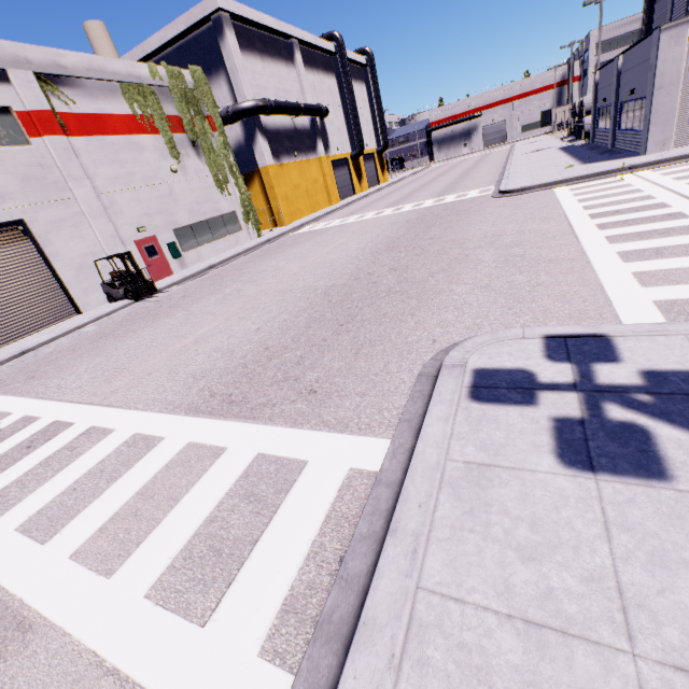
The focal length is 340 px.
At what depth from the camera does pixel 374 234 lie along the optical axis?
17578mm

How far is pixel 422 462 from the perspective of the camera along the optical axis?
3.52 meters

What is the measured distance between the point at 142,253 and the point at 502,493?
21625 millimetres

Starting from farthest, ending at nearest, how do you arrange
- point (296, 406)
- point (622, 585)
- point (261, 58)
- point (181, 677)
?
point (261, 58), point (296, 406), point (181, 677), point (622, 585)

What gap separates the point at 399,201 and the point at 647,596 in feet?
94.2

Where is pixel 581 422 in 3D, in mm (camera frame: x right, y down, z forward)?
(2408, 792, 3494)

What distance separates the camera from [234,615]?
2.95 m

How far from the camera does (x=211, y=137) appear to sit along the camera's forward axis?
23.7 meters

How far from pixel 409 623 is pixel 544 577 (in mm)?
988

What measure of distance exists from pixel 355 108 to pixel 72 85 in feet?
106

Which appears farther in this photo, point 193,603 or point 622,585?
point 193,603

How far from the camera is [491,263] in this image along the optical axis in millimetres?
9234

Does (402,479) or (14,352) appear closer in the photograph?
(402,479)

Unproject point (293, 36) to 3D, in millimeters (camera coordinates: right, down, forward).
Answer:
(-4720, -28468, 31797)

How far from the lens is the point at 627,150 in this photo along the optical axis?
2008cm

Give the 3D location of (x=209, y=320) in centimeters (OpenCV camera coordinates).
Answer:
(-437, -78, 1114)

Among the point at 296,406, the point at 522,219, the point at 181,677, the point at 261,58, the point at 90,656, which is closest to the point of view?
the point at 181,677

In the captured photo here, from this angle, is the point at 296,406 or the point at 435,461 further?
the point at 296,406

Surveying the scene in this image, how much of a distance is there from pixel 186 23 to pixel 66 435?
3207cm

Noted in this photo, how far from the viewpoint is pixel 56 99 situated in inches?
623

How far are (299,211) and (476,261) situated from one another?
1077 inches

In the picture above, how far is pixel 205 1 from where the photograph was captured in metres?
24.1

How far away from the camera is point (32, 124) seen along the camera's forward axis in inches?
592
